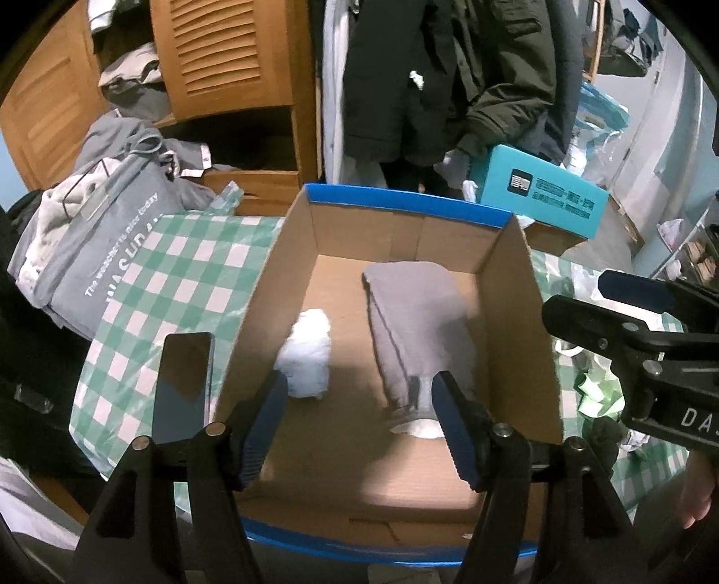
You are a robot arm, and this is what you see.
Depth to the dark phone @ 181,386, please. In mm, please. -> 255
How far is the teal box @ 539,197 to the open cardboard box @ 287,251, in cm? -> 51.2
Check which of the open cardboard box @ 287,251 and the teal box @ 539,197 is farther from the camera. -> teal box
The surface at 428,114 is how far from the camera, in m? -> 0.439
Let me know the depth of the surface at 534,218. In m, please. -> 0.479
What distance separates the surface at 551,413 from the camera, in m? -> 0.146
